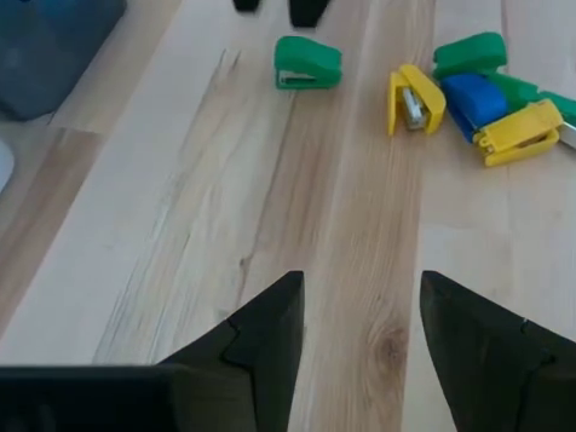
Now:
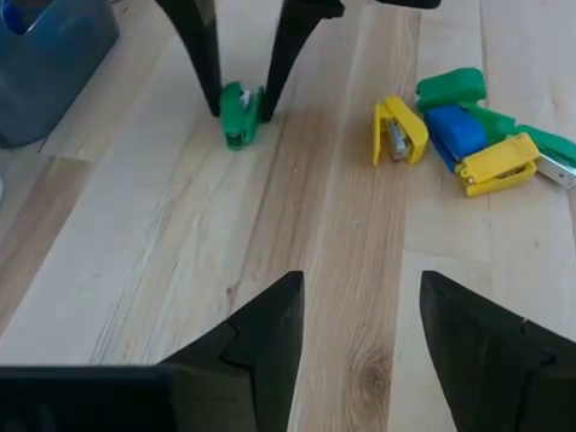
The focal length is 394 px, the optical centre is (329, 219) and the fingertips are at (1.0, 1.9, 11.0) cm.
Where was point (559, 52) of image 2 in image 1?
out of view
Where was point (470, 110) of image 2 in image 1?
[489, 77]
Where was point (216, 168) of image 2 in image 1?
[227, 141]
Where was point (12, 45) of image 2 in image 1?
[21, 15]
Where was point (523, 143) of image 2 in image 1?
[545, 110]
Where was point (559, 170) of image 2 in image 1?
out of view
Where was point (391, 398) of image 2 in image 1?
[407, 370]
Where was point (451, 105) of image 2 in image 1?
[470, 72]
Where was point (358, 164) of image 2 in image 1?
[373, 135]
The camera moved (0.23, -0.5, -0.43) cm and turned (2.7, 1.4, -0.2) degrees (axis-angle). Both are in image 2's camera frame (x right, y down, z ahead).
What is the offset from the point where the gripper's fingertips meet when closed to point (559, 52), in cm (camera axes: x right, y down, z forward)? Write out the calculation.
In image 1: out of view, so can't triangulate
Estimated depth ≈ 27.1 cm
Right of the camera ≈ 16.1 cm
Down from the camera ≈ -11.6 cm
From the fingertips = (right, down, depth) - fingertips = (16.1, -11.6, 27.1) - (1.0, 1.9, 11.0) = (15.1, -13.5, 16.1) cm
If I closed now, would that point be between the fingertips? no
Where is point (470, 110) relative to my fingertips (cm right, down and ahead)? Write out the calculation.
In image 1: (489, 77)
Lens distortion: small
Without the rotation = (489, 77) rotated by (-2.7, -1.4, 0.2) degrees = (476, 99)
Disparity in y = 99 - 110 = -11 px
Pixels from centre = 99 - 219 = -120 px
Depth = (focal length * move down - pixels from centre * move ahead) / disparity = (394 * (-0.5) - (-120) * (-0.43)) / (-11) = (-197 - 51.6) / (-11) = -248.6 / (-11) = 22.6 cm
Right of the camera = (x - centre x) * depth / focal length = (470 - 329) * 22.6 / 394 = 8.1 cm
Down from the camera = (y - centre y) * depth / focal length = (110 - 219) * 22.6 / 394 = -6.3 cm
From the fingertips = (right, down, depth) - fingertips = (8.1, -6.3, 22.6) - (1.0, 1.9, 11.0) = (7.1, -8.2, 11.6) cm
If I closed now, would that point be between the fingertips? no
